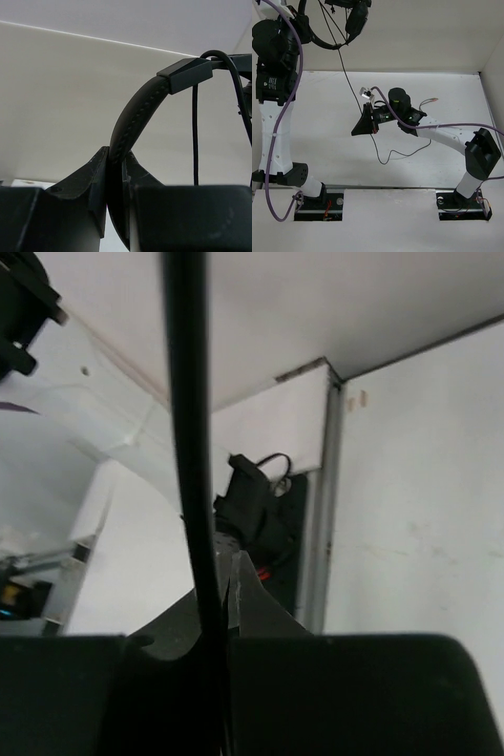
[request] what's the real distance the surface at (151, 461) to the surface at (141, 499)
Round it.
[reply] About 46 centimetres
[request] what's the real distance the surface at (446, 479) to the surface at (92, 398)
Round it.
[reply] About 34 centimetres
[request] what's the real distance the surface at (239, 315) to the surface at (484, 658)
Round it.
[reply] About 52 centimetres
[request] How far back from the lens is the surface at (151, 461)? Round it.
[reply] About 35 centimetres
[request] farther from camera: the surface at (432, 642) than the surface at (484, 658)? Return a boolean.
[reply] False
